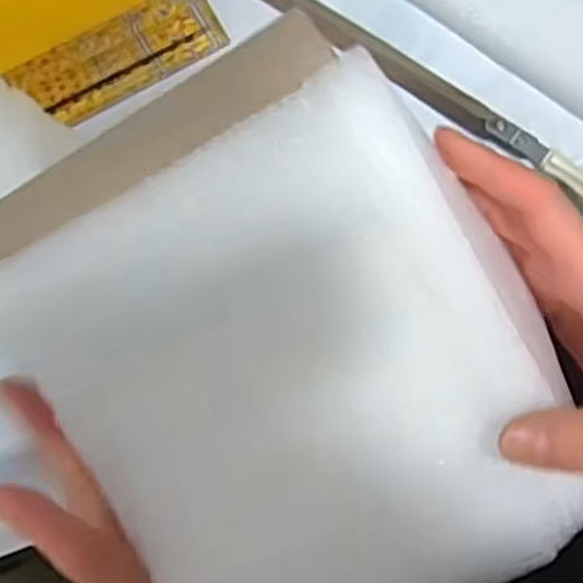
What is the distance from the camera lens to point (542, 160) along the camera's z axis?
1.505ft

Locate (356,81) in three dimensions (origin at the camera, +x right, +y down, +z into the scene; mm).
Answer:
(22, -71, 265)

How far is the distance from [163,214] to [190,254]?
1.7cm

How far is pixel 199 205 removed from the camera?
11.20 inches

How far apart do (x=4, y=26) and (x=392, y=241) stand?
0.324 m

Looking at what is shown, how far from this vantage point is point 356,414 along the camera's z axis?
0.952ft

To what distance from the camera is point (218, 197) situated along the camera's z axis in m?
0.282

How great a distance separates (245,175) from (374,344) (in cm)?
7.4

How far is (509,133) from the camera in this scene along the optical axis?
468 millimetres

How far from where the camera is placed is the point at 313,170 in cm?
27.4

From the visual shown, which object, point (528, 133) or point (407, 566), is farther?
point (528, 133)

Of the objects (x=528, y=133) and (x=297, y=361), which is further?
(x=528, y=133)

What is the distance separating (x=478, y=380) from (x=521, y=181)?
74 mm

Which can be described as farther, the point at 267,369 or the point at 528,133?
the point at 528,133

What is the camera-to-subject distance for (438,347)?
0.915 feet

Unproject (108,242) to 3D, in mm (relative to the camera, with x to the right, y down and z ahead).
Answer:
(-63, -19, 298)

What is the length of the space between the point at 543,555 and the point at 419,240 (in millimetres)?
121

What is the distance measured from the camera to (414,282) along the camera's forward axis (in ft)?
0.904

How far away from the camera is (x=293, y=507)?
0.996 feet

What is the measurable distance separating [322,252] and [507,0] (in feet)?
0.926

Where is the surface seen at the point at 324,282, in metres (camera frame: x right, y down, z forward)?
(0.012, -0.004, 0.282)
